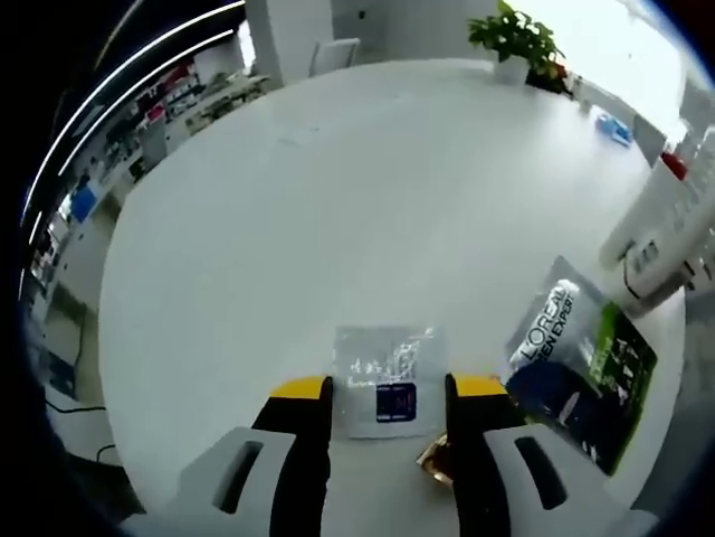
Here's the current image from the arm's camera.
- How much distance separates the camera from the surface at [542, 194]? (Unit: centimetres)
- 19.7 centimeters
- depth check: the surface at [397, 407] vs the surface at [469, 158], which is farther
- The surface at [469, 158]
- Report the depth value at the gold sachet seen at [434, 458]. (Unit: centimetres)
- 9.8 centimeters
